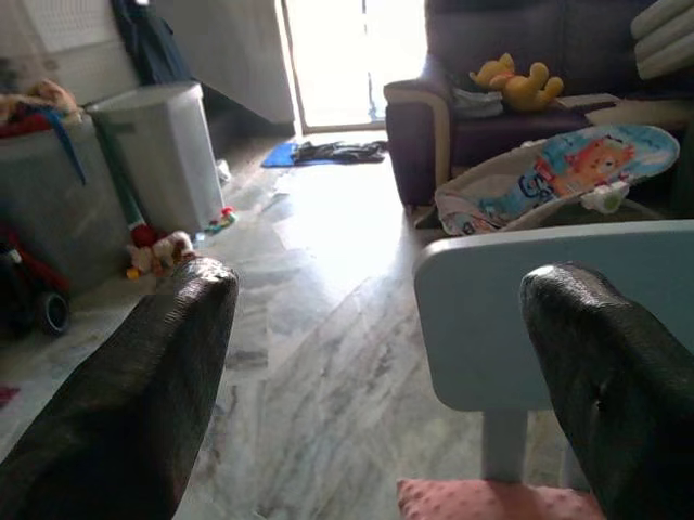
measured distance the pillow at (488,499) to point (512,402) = 11 centimeters
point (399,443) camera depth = 93 centimeters
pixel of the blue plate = can't see any blue plate
